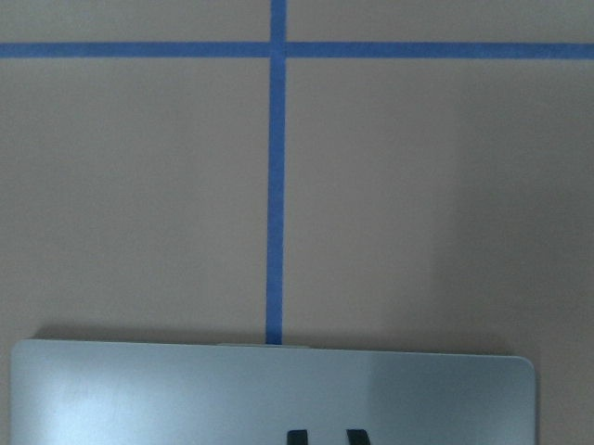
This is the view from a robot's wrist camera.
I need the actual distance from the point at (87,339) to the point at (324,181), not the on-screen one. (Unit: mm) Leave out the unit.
178
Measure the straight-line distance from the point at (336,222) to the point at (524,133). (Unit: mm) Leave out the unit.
123
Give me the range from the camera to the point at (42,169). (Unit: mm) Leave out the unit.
273
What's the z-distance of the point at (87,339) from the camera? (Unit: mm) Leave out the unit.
270
